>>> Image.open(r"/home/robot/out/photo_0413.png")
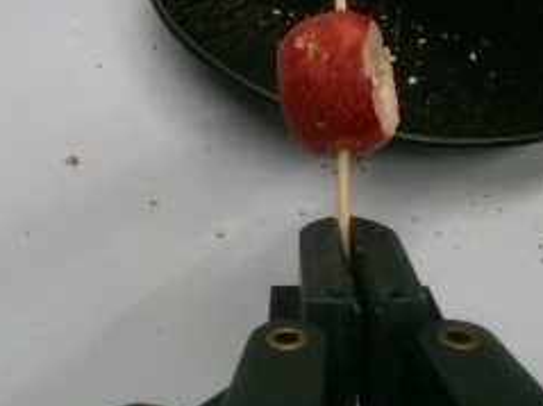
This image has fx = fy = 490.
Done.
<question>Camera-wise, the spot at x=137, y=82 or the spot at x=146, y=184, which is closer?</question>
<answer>spot at x=146, y=184</answer>
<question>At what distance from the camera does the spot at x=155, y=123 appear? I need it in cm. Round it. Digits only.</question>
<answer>18</answer>
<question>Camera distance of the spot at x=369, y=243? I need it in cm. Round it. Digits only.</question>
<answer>9</answer>
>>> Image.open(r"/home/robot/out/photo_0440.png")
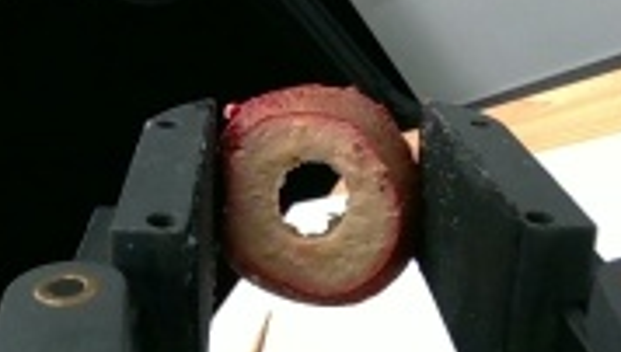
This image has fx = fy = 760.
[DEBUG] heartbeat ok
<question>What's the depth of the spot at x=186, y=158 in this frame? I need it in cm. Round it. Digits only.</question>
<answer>9</answer>
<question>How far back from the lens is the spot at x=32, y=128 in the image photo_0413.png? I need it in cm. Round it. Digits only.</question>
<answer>17</answer>
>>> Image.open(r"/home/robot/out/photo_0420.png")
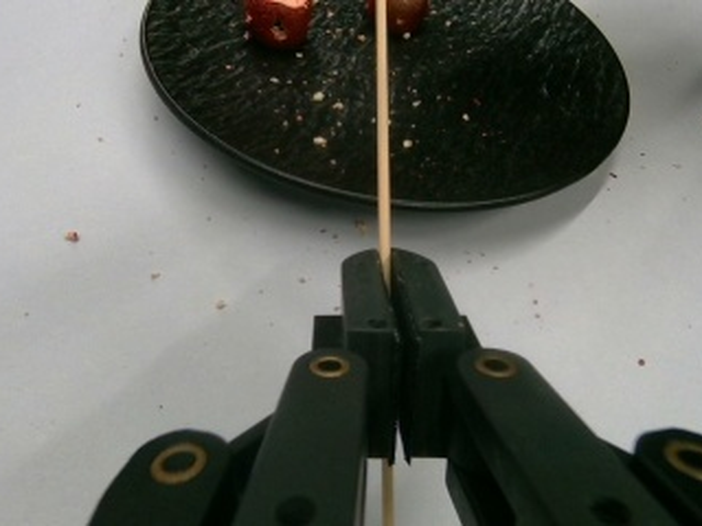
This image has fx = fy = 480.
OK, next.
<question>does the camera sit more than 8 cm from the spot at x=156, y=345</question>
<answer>yes</answer>
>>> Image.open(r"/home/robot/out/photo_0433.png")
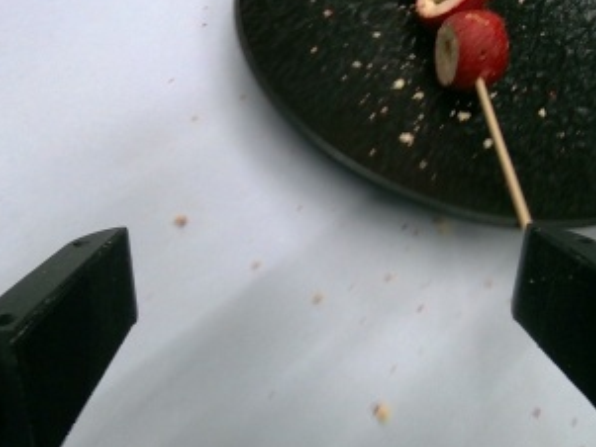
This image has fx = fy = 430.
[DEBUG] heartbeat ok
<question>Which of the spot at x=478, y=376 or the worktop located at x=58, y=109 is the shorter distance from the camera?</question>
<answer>spot at x=478, y=376</answer>
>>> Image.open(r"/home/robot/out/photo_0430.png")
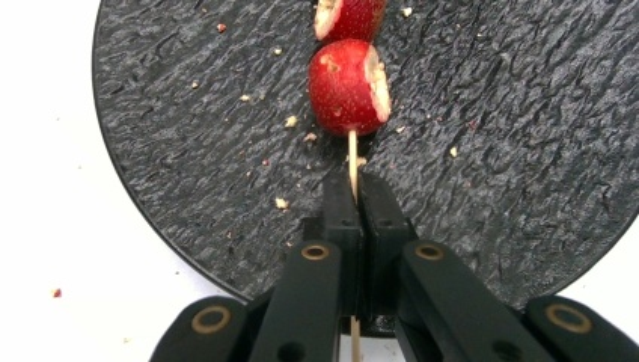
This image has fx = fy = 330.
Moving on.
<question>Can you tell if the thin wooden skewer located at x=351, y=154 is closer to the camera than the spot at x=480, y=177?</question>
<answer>yes</answer>
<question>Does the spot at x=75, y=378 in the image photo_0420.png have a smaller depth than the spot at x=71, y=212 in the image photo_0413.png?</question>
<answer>yes</answer>
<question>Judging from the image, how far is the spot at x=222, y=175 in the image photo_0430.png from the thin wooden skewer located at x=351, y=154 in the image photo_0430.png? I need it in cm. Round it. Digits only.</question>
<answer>5</answer>
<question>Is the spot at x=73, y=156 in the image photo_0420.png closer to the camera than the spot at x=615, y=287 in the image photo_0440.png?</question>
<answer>no</answer>
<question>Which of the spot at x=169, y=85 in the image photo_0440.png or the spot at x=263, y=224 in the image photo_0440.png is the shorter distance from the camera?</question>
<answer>spot at x=263, y=224 in the image photo_0440.png</answer>
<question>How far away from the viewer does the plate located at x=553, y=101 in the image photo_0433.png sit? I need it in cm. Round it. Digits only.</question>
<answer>19</answer>
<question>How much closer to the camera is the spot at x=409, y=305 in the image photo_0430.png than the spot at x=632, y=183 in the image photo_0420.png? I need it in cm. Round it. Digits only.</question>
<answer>13</answer>
